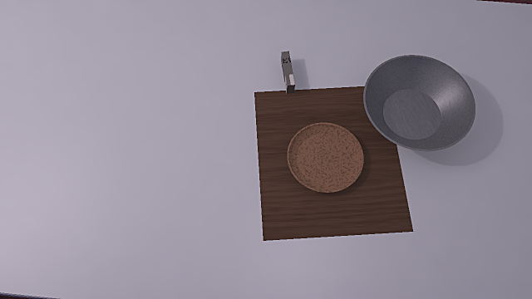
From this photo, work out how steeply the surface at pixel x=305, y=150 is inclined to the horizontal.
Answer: 0°
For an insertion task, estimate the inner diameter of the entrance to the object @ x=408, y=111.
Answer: 0.192 metres
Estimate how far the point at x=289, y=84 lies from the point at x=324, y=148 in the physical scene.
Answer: 0.138 metres
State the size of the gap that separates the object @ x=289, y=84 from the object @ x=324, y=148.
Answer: 0.081 metres
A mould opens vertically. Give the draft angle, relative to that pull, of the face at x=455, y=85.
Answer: 39°
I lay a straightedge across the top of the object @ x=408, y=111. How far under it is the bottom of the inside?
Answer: 0.048 metres
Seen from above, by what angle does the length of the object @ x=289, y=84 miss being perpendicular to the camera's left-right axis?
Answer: 7°
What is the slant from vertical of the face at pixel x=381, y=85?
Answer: 43°
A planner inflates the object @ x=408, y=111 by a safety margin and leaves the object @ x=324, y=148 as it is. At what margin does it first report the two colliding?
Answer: 0.042 metres
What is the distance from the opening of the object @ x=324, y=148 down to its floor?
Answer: 0.010 metres
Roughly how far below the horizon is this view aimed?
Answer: 65°
